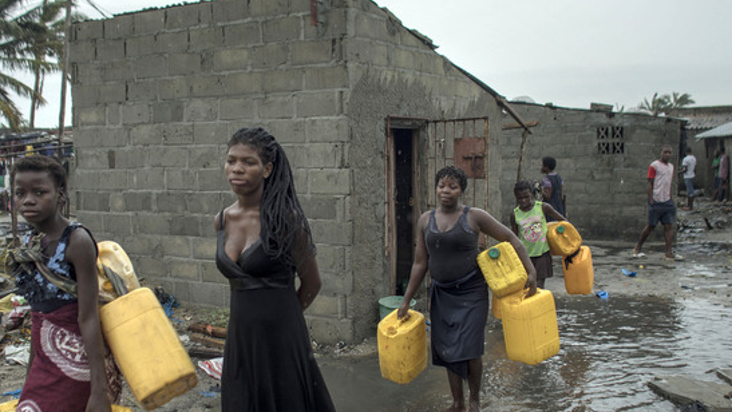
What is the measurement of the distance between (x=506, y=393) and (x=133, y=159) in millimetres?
4524

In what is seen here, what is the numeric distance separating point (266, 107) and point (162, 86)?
1314mm

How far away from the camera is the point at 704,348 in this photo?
20.7 ft

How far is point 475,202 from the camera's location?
7854mm

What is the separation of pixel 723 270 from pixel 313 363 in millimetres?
9344

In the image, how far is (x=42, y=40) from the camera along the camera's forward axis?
22827mm

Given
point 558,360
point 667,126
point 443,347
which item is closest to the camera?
point 443,347

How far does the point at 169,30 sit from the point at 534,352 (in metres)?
4.78

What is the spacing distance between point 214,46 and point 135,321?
470cm

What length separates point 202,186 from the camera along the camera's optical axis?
6949 millimetres

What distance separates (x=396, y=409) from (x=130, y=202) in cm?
403

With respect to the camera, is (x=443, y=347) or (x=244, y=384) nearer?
(x=244, y=384)

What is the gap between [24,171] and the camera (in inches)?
103

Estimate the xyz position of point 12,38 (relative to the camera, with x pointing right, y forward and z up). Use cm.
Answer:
(-1130, 2278, 536)

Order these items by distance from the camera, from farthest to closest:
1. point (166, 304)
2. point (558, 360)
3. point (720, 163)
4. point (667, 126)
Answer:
point (720, 163) → point (667, 126) → point (166, 304) → point (558, 360)

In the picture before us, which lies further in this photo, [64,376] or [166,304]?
[166,304]

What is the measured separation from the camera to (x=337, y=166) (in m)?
6.18

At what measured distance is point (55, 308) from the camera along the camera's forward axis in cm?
261

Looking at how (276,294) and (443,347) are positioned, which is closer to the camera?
(276,294)

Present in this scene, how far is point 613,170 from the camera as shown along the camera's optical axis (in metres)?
14.1

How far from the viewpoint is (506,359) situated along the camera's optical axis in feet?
19.7

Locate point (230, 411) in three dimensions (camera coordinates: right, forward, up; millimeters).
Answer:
(-511, 2651, -776)

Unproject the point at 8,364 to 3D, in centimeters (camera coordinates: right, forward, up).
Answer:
(-301, 586, -133)
